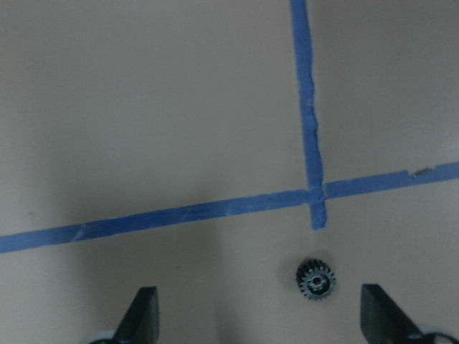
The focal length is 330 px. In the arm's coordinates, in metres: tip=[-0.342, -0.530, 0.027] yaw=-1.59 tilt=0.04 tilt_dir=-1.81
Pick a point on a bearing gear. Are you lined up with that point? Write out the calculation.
Bearing gear: at (316, 279)
Where the gripper would land: (249, 261)
Offset right in the picture ≈ 0.039 m
Offset up in the picture ≈ -0.011 m
Picture right, in the arm's axes = (cos(yaw), sin(yaw)) = (cos(-1.59), sin(-1.59)) = (-0.019, -1.000)
Picture up, in the arm's axes = (-sin(yaw), cos(yaw)) = (1.000, -0.019)
Move = offset right × picture right + offset up × picture up = 0.039 × (-0.019, -1.000) + (-0.011) × (1.000, -0.019) = (-0.012, -0.039) m
Goal = tip + move = (-0.342, -0.530) + (-0.012, -0.039) = (-0.354, -0.569) m
Length of the move = √((-0.012)² + (-0.039)²) = 0.041 m
Lined up (within 0.02 m)? 0.041 ≥ 0.02, so no
